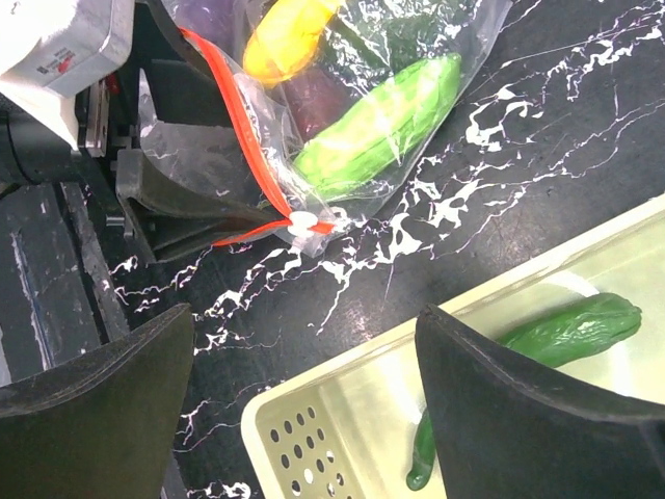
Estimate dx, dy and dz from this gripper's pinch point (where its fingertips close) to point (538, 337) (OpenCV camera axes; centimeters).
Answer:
(11.9, 2.6, 9.5)

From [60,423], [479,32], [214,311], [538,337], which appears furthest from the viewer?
[214,311]

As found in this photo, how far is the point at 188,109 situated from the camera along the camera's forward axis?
289 millimetres

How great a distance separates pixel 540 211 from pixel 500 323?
0.072 meters

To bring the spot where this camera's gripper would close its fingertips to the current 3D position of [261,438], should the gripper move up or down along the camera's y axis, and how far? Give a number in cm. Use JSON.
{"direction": "down", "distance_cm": 8.1}

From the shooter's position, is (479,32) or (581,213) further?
(479,32)

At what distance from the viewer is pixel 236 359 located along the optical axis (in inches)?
13.36

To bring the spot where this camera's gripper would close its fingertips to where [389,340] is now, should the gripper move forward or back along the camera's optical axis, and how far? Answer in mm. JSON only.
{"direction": "forward", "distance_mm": 70}

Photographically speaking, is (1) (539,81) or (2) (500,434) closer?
(2) (500,434)

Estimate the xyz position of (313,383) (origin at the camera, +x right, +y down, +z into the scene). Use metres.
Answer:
(-0.011, 0.073, 0.244)

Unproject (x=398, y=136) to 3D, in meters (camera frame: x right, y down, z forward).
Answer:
(0.041, -0.071, 0.286)

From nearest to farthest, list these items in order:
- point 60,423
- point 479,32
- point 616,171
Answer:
point 60,423, point 616,171, point 479,32

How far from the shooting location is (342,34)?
0.318 m

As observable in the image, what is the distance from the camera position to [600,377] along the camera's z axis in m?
0.257

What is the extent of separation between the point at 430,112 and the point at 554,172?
8.2 cm

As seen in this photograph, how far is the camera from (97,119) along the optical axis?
0.646 ft

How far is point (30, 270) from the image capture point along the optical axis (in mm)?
426

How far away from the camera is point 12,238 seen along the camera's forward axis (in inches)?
17.17

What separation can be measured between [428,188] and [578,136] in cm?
9.1

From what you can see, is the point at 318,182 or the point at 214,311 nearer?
the point at 318,182

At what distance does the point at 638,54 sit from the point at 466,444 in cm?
27.0

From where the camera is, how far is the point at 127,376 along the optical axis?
92 millimetres

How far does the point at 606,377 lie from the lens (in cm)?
25.6

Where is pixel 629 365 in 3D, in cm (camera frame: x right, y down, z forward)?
(16.3, 6.4, 25.3)

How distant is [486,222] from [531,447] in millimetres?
229

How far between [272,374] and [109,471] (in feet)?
0.821

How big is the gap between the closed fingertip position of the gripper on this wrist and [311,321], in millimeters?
175
